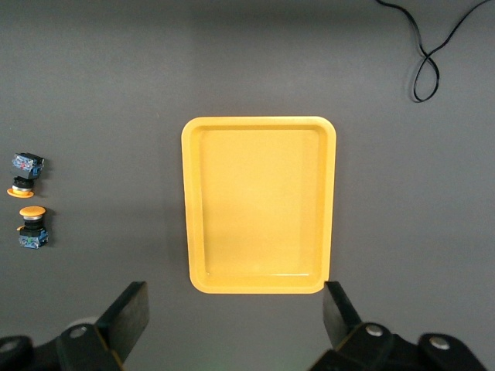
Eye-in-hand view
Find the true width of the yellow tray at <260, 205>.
26.5 centimeters.
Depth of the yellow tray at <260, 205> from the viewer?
56.5 centimeters.
